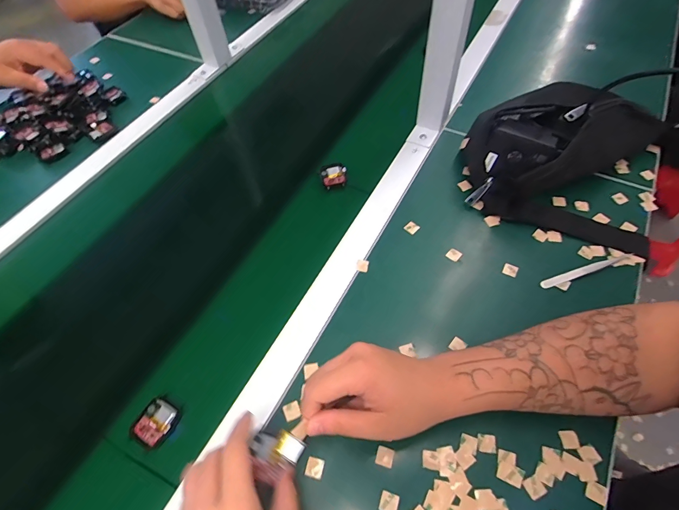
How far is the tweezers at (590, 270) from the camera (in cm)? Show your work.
Edges: (540, 287), (630, 255)
Real size across the line of sight ≈ 11.6 cm
Size in the image = √((630 - 540)² + (287 - 255)²) = 96 px
Focal length ≈ 370 px
Distance = focal length × real size / size in the image = 370 × 11.6 / 96 = 44.7 cm
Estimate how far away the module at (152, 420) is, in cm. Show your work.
Edges: (172, 403), (140, 443)
Real size across the line of sight ≈ 5.1 cm
Size in the image = √((172 - 140)² + (443 - 403)²) = 51 px
Distance = focal length × real size / size in the image = 370 × 5.1 / 51 = 37.0 cm
